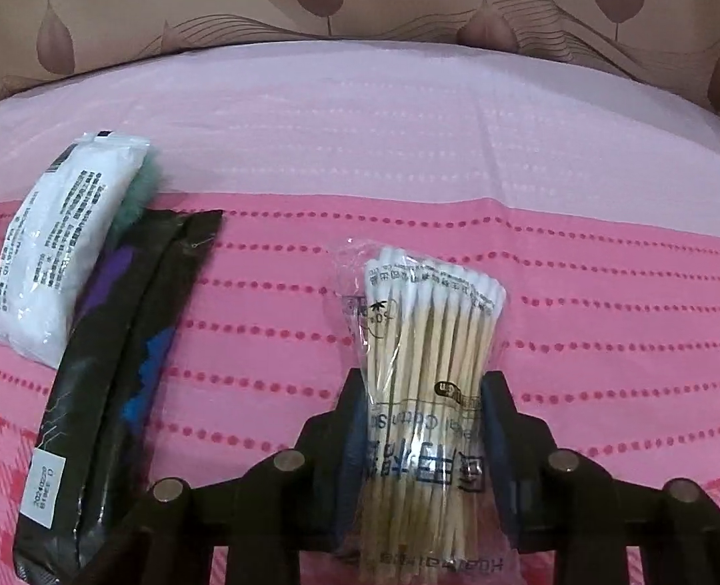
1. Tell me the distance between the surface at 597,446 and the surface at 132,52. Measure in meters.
My estimate is 0.460 m.
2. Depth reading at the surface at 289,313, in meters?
Somewhere near 0.148 m.
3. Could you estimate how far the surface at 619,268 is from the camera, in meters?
It's about 0.156 m away.
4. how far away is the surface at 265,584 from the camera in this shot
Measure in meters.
The depth is 0.050 m.
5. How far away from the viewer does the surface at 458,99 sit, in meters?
The surface at 458,99 sits about 0.245 m away.
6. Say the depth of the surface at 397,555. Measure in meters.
Its depth is about 0.085 m.
